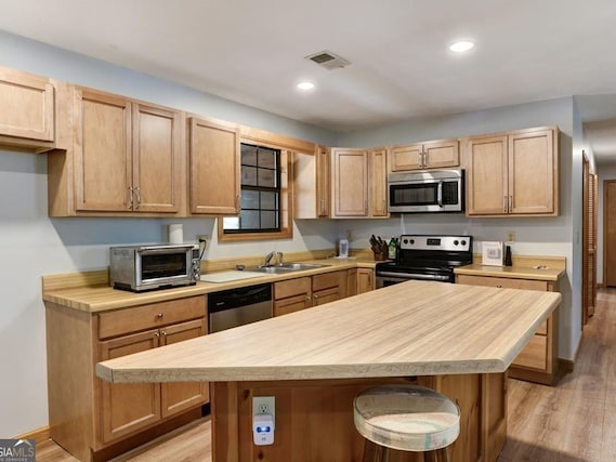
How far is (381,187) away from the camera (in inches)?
175

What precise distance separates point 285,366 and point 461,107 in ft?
11.7

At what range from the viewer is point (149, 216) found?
290 centimetres

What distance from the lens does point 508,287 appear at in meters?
3.39

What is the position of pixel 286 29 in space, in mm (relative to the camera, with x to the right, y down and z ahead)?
(-122, -1137, 2381)

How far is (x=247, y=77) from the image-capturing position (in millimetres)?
3154

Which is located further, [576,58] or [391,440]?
[576,58]

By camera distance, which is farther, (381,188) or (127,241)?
(381,188)

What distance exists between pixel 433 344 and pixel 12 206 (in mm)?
2432

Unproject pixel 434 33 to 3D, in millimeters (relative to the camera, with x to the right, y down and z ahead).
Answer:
(726, -1135, 2406)

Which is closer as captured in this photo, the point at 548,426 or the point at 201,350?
the point at 201,350

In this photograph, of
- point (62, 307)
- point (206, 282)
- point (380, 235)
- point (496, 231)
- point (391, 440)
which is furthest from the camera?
point (380, 235)

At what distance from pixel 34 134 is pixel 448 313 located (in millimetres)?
2297

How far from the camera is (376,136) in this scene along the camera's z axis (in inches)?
190

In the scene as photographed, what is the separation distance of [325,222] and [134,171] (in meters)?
2.61

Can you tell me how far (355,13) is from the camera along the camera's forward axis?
2.19 m

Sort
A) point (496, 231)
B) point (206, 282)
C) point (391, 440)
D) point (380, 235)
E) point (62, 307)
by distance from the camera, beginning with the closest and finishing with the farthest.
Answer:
point (391, 440), point (62, 307), point (206, 282), point (496, 231), point (380, 235)

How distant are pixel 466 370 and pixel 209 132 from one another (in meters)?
2.56

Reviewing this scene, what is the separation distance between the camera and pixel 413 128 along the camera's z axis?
4530 millimetres

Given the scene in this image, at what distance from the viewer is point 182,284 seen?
281cm

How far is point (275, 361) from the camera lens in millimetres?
1216

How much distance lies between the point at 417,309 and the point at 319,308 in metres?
0.45

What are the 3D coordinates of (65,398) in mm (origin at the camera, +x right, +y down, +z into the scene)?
(-1401, 970, 2452)
